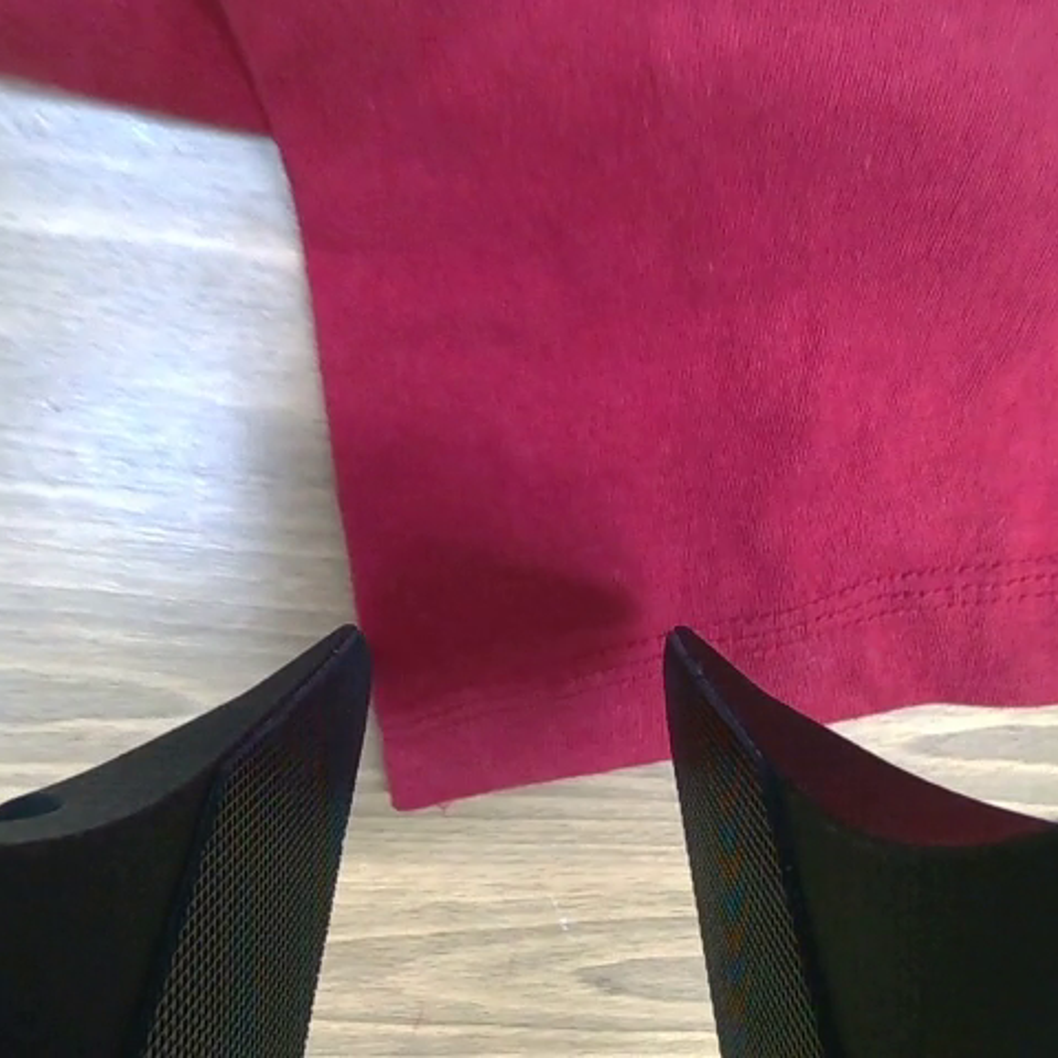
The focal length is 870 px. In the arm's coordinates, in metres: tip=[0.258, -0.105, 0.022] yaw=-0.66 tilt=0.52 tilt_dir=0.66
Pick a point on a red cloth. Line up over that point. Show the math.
Red cloth: pixel (799, 329)
Where the gripper would land: (504, 617)
Gap right in the picture ≈ 0.051 m
Gap up in the picture ≈ 0.052 m
Picture right, in the arm's axes = (cos(yaw), sin(yaw)) = (cos(-0.66), sin(-0.66)) = (0.790, -0.613)
Picture up, in the arm's axes = (-sin(yaw), cos(yaw)) = (0.613, 0.790)
Move = gap right * picture right + gap up * picture up = 0.051 * (0.790, -0.613) + 0.052 * (0.613, 0.790) = (0.072, 0.010) m
Target = tip + move = (0.258, -0.105) + (0.072, 0.010) = (0.330, -0.095) m
Distance to move = sqrt(0.072^2 + 0.010^2) = 0.073 m
Already lined up (within 0.02 m)? 0.073 >= 0.02, so no
